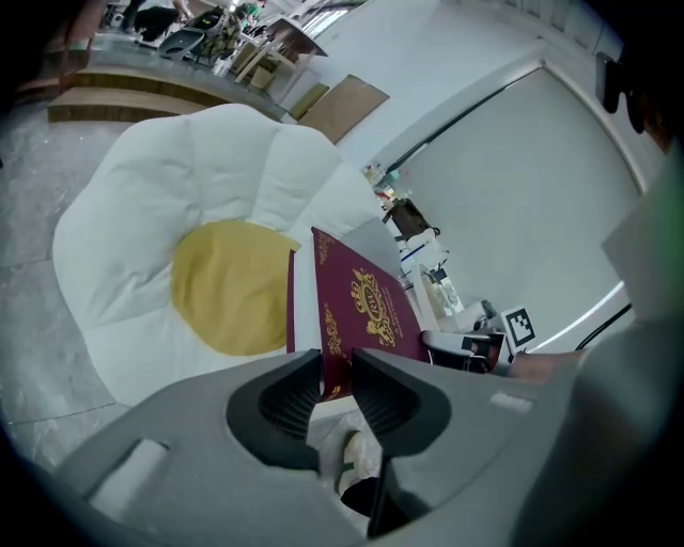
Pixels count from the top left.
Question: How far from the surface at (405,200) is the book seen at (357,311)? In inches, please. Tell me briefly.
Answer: My estimate is 45.8 in.

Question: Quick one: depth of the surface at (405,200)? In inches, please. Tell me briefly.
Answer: That's 42.0 in.

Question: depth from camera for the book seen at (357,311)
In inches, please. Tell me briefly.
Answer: The book seen at (357,311) sits about 5.5 in away.

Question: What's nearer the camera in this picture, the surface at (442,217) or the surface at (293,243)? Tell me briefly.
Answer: The surface at (293,243) is the nearer one.

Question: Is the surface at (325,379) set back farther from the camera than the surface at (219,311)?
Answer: No

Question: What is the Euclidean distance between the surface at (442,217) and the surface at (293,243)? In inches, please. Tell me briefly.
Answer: Around 43.0 in, point to point.

